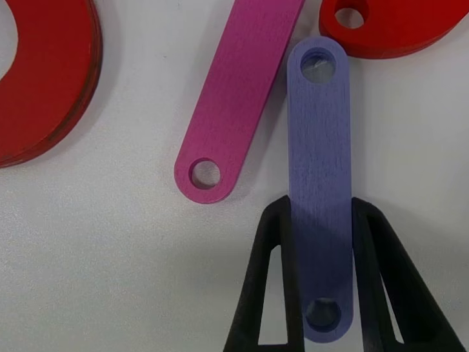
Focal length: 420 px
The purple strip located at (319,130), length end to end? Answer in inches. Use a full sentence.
Along its longest axis, the purple strip located at (319,130) measures 3.3 inches.

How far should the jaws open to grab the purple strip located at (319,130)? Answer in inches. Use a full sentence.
The purple strip located at (319,130) is approximately 0.6 inches in width.

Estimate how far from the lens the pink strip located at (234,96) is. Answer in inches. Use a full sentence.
The camera is separated from the pink strip located at (234,96) by 4.6 inches.

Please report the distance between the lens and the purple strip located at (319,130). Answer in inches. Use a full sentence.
Relative to the camera, the purple strip located at (319,130) sits at a depth of 4.3 inches.

